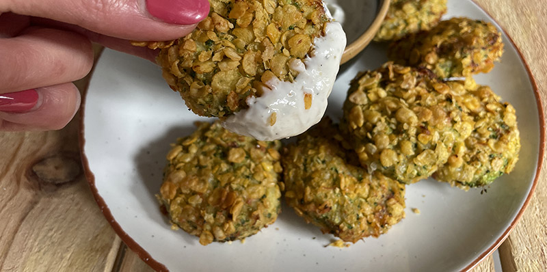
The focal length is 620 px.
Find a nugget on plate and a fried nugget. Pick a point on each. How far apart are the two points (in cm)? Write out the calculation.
Nugget on plate: pixel (403, 121), depth ≈ 26.8 cm
Fried nugget: pixel (221, 184), depth ≈ 27.4 cm
Gap across the image ≈ 8.4 cm
Depth gap = 27.4 - 26.8 = 0.6 cm
Straight-line distance = sqrt(gap across the image^2 + depth gap^2) = sqrt(8.4^2 + 0.6^2) = 8.4 cm
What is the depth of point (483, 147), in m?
0.28
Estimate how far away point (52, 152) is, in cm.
32.0
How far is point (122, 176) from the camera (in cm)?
30.1
